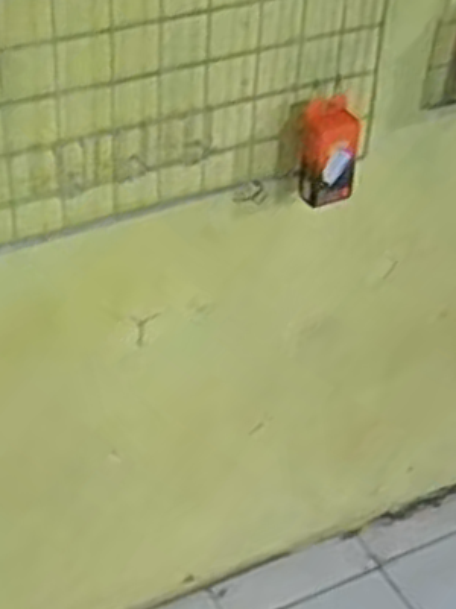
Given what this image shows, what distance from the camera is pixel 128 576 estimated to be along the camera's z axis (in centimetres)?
172.9

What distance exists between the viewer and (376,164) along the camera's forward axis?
4.538ft

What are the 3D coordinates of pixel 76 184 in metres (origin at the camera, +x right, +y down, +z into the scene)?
(-0.161, -0.127, 1.164)

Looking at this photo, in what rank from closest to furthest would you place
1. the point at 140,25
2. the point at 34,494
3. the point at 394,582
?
the point at 140,25
the point at 34,494
the point at 394,582

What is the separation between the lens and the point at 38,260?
124.4 cm

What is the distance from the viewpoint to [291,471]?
1813mm

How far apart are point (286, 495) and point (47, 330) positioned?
649 mm

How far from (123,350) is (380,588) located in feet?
2.456

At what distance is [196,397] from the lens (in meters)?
1.584

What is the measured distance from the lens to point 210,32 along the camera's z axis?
1147 millimetres

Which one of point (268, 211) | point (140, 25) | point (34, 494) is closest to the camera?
point (140, 25)

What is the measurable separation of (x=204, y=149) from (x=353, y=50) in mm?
225

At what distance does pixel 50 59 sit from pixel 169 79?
136 millimetres

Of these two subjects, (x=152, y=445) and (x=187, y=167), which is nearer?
(x=187, y=167)

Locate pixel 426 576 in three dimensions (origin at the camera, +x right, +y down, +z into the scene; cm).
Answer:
(35.6, 48.9, 194.2)

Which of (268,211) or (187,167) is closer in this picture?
(187,167)

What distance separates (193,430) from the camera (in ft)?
5.347

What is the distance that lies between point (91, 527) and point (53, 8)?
84.8 cm

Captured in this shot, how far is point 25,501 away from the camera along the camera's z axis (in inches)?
60.43

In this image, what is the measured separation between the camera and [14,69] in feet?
3.527

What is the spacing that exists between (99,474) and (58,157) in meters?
0.601

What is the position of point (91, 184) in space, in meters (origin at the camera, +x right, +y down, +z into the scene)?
(-0.146, -0.128, 1.176)
